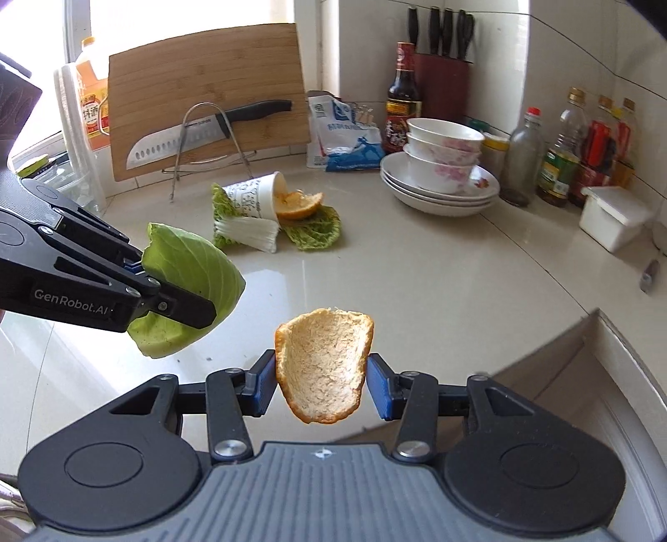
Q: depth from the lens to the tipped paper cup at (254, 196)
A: About 0.338m
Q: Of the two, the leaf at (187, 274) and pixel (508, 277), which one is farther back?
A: Pixel (508, 277)
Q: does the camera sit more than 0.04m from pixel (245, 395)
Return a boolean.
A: True
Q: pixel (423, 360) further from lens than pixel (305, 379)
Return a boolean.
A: True
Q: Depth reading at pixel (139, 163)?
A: About 0.424m
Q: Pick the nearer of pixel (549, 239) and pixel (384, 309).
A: Pixel (384, 309)
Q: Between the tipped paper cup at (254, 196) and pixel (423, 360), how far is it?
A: About 0.249m
